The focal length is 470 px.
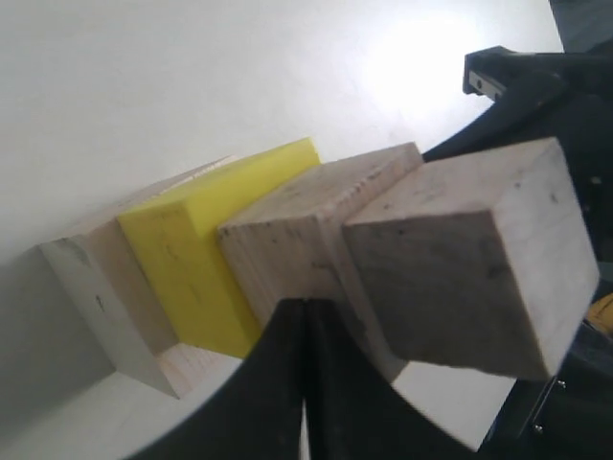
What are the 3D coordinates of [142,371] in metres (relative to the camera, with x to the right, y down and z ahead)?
(-0.075, 0.074, 0.218)

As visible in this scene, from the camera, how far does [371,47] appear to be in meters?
0.430

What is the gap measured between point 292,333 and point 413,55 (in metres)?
0.430

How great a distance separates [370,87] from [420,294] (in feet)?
1.132

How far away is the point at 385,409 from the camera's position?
71 mm

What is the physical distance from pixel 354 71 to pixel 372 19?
0.203 feet

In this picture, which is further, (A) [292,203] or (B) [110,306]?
(B) [110,306]

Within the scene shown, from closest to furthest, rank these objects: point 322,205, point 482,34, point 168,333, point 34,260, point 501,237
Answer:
point 501,237 < point 322,205 < point 168,333 < point 34,260 < point 482,34

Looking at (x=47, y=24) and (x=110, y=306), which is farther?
(x=47, y=24)

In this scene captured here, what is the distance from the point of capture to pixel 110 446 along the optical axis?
0.829 feet

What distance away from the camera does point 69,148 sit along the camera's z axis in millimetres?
257

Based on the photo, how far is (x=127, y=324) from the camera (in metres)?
0.195

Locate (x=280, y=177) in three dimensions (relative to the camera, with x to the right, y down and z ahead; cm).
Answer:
(-0.9, -1.1, 16.9)

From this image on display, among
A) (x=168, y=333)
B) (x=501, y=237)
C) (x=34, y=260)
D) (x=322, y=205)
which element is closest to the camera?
(x=501, y=237)

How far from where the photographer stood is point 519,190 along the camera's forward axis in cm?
9.0

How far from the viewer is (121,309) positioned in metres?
0.192

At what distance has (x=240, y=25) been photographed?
1.116ft

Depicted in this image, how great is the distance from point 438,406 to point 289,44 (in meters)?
0.342

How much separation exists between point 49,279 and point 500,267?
229mm

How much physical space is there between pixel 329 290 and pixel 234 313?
0.152ft

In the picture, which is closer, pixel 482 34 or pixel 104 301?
pixel 104 301

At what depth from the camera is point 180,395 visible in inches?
7.80

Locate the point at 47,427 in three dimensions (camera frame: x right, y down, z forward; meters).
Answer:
(-0.127, 0.108, 0.235)
